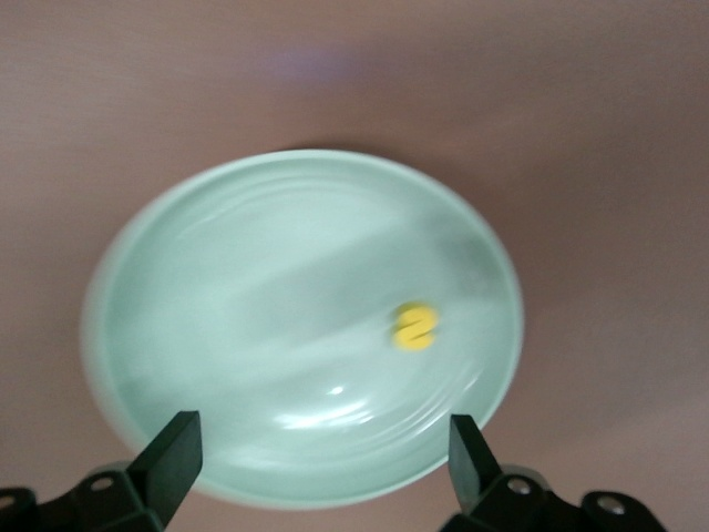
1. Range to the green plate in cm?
20.1 centimeters.
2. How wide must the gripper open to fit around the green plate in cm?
21.5 centimeters.
